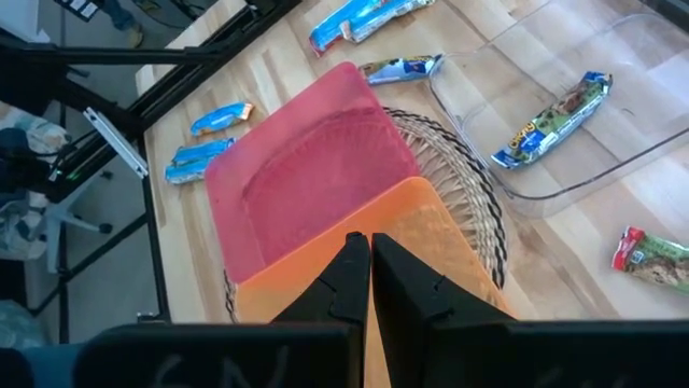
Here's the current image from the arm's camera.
### distance from camera to the spot at (563, 281)? No need to be exact. Write numbers in words.
Three hundred twenty-seven millimetres.

### What distance is the spot at (241, 26) from the camera at? No need to be exact. Write numbers in words.
Six hundred fifty-six millimetres.

### Estimate the camera's range to the spot at (56, 314). No need to be exact. Write numbers in words.
Two thousand thirty-two millimetres.

### Which sits in front relative to the camera, the spot at (127, 17) or the spot at (649, 185)?
The spot at (649, 185).

### From the camera, how far is the spot at (671, 22)? No need to be exact. Write numbers in words.
Three hundred fifty-five millimetres.

